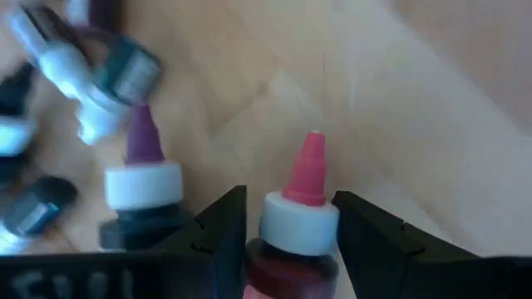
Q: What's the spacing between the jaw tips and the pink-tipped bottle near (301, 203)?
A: Around 23 mm to the pink-tipped bottle near (301, 203).
